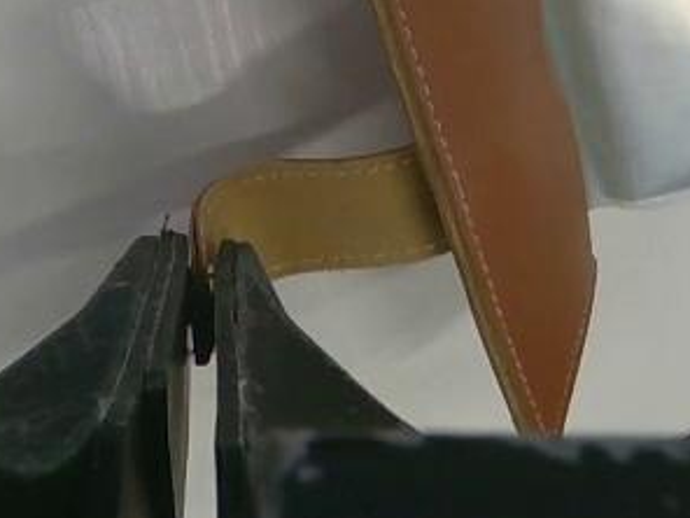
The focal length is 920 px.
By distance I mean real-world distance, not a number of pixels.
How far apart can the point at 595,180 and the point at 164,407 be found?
0.472 ft

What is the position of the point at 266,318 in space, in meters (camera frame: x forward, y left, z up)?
(0.105, 0.009, -0.007)

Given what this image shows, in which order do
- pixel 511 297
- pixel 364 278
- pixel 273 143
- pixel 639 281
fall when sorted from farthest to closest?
pixel 639 281 → pixel 364 278 → pixel 273 143 → pixel 511 297

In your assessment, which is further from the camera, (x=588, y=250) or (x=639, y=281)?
(x=639, y=281)

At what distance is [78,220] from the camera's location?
172 millimetres

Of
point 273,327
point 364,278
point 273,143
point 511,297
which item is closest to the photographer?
point 273,327

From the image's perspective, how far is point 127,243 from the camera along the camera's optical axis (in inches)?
7.04

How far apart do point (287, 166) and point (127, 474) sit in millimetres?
102

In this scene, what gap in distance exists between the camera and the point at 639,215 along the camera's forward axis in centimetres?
23.7

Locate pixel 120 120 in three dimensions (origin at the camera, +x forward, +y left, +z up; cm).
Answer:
(16.8, 4.2, 2.6)

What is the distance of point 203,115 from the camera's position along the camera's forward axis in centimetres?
17.5

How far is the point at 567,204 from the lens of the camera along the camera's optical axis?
186mm

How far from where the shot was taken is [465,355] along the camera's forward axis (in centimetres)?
23.0

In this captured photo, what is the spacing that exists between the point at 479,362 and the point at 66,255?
107 mm

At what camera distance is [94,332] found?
99 mm

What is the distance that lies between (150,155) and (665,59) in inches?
4.12

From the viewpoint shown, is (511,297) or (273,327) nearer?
(273,327)

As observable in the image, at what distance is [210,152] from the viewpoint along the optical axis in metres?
0.179

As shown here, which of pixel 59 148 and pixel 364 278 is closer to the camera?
pixel 59 148

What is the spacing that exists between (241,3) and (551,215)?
0.231ft

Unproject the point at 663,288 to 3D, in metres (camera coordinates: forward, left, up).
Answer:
(0.251, -0.082, -0.007)

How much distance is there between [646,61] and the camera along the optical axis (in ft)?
0.619

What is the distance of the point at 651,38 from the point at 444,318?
3.07 inches
